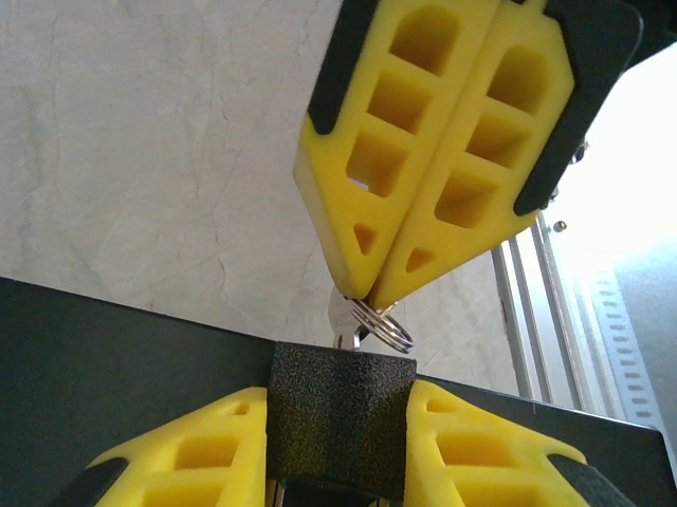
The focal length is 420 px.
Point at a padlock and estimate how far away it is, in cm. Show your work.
Pixel: (339, 413)
Edge pixels: (330, 483), (346, 352)
Apparent size = √((346 - 330)² + (483 - 352)²) = 132 px
Physical size ≈ 2.5 cm
Distance = focal length · physical size / apparent size = 420 · 2.5 / 132 = 8.0 cm
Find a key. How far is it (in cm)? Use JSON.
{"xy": [341, 318], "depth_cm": 9.7}
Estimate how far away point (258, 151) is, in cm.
35.1
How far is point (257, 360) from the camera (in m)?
0.106
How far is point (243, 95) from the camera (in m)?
0.371
